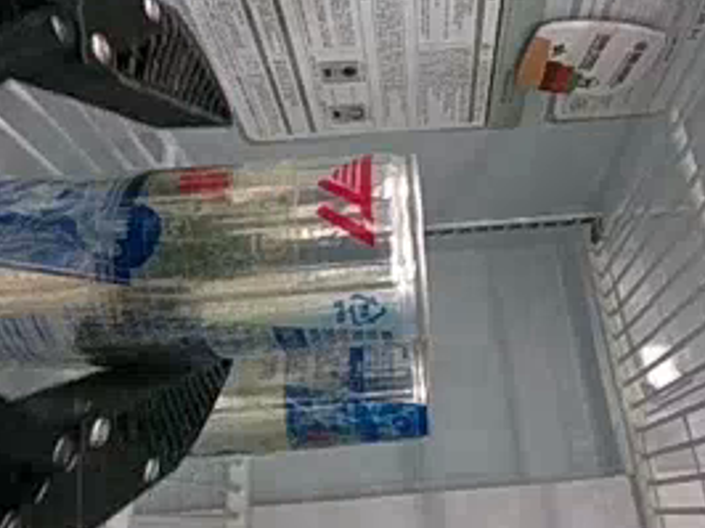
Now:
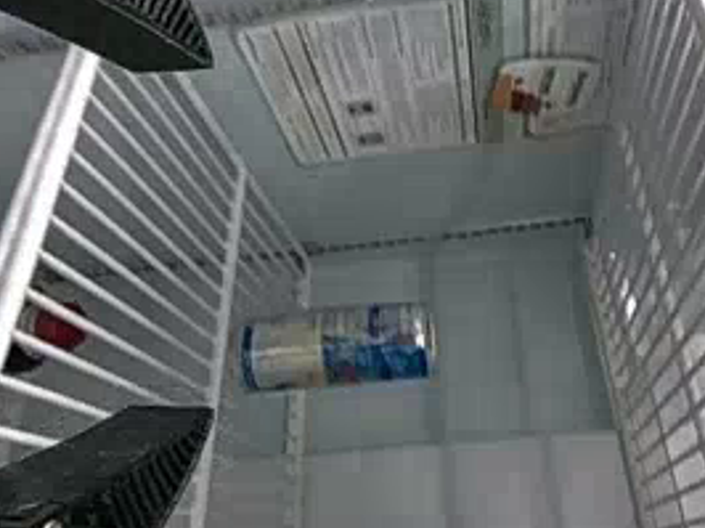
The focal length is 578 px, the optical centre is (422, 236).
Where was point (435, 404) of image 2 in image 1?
[410, 437]
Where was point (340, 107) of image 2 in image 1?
[312, 67]
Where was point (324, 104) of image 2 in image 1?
[290, 62]
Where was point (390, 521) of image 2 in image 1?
out of view
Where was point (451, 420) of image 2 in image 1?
[430, 457]
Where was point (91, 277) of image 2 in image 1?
out of view
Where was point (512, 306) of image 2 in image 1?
[502, 318]
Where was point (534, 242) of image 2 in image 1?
[529, 242]
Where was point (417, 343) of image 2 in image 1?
[412, 397]
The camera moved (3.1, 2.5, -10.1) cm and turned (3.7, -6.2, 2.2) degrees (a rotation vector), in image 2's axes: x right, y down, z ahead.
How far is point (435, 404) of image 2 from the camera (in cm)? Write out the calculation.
In image 1: (410, 437)
Lens distortion: small
With the camera's turn undone = (410, 437) rotated by (-3.7, 6.2, -2.2) degrees = (482, 480)
Parallax in y = 480 - 404 = 76 px
Pixels from centre = 480 - 236 = 244 px
Depth = (focal length · move down - pixels from centre · move ahead) / parallax = (578 · 2.5 - 244 · (-10.1)) / 76 = (1445 - (-2464.4)) / 76 = 3909.4 / 76 = 51.4 cm
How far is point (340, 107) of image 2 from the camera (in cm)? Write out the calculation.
In image 1: (312, 67)
Lens distortion: small
With the camera's turn undone = (312, 67) rotated by (-3.7, 6.2, -2.2) degrees = (372, 112)
Parallax in x = 372 - 340 = 32 px
Pixels from centre = 372 - 422 = -50 px
Depth = (focal length · move right - pixels from centre · move ahead) / parallax = (578 · 3.1 - (-50) · (-10.1)) / 32 = (1791.8 - 505) / 32 = 1286.8 / 32 = 40.2 cm
